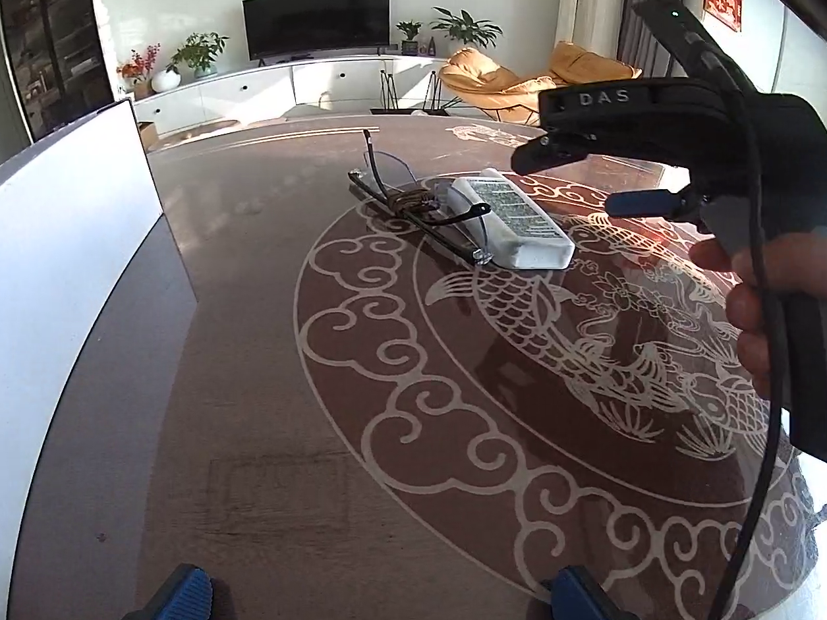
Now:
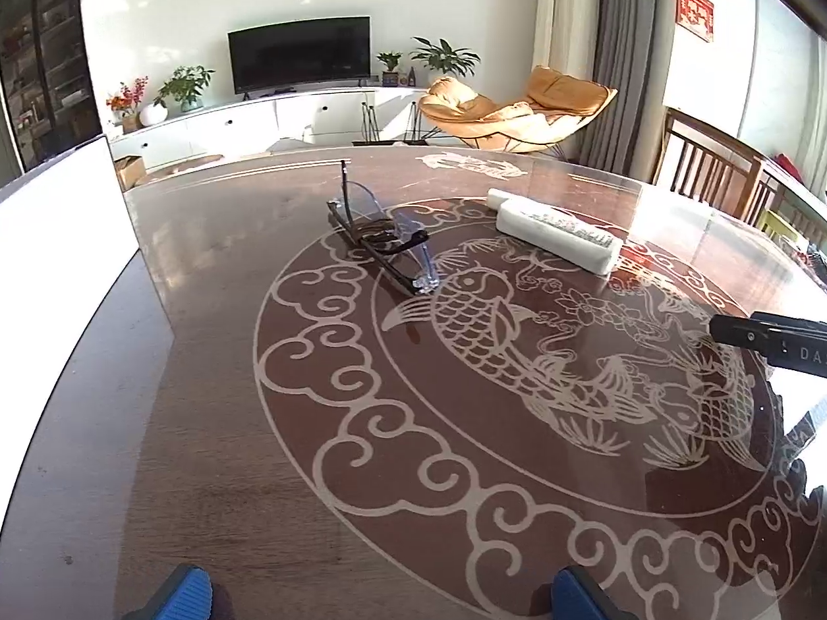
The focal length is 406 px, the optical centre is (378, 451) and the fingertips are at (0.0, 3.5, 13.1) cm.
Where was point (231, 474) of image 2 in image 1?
[273, 444]
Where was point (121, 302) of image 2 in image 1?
[147, 267]
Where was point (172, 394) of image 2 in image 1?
[205, 362]
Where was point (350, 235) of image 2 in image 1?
[385, 205]
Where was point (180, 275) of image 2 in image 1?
[195, 241]
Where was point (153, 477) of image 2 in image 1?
[189, 447]
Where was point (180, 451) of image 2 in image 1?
[217, 421]
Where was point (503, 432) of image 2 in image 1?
[546, 414]
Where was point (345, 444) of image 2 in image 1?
[393, 420]
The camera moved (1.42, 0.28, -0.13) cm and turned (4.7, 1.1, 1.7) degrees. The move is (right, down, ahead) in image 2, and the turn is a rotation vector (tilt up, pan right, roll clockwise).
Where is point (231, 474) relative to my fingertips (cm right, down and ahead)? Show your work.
Same point in image 1: (273, 444)
Lens distortion: too large to triangulate
Estimated depth ≈ 13.8 cm
Right of the camera ≈ -5.2 cm
Down from the camera ≈ 0.8 cm
From the fingertips = (right, down, depth) - fingertips = (-5.2, 0.8, 13.8) - (0.0, 3.5, 13.1) = (-5.2, -2.7, 0.7) cm
Would closing now pinch that exact spot? no
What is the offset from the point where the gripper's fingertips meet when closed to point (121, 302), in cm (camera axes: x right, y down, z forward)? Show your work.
Same point in image 1: (147, 267)
Lens distortion: too large to triangulate
Estimated depth ≈ 20.4 cm
Right of the camera ≈ -16.0 cm
Down from the camera ≈ -9.3 cm
From the fingertips = (right, down, depth) - fingertips = (-16.0, -9.3, 20.4) - (0.0, 3.5, 13.1) = (-16.0, -12.8, 7.3) cm
Would closing now pinch that exact spot? no
